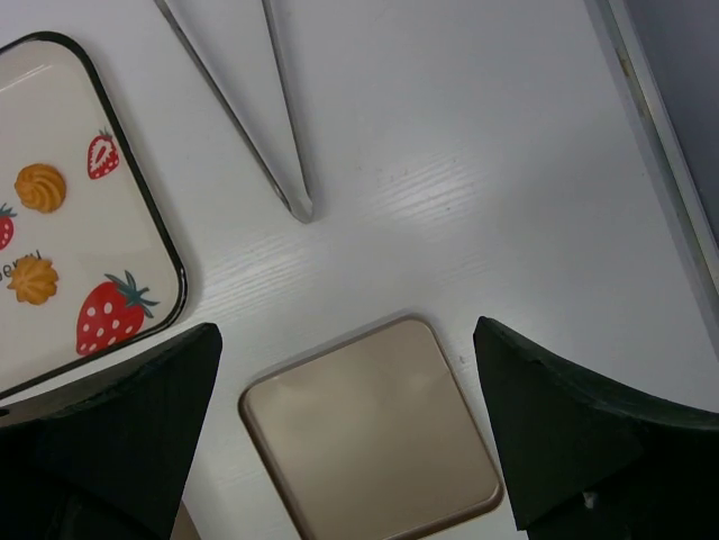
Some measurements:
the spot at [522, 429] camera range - 0.105 m
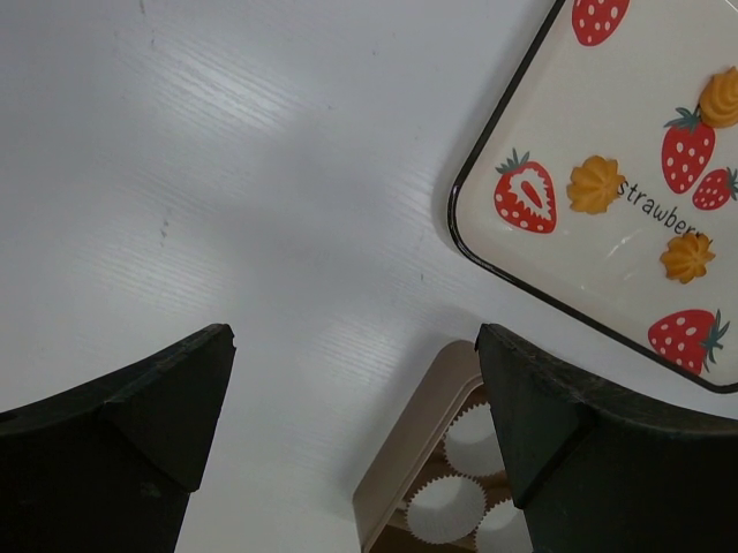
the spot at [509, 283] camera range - 0.352 m
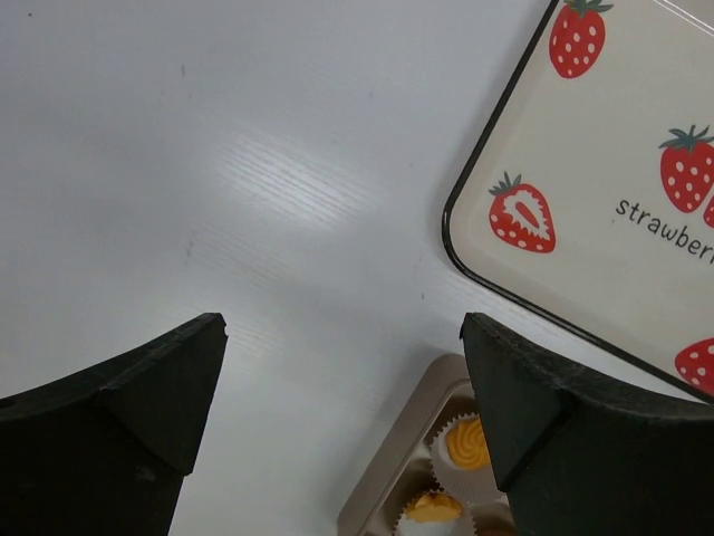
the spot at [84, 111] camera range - 0.314 m
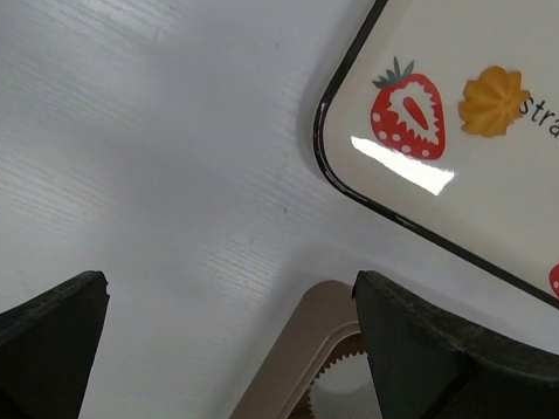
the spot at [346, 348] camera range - 0.300 m
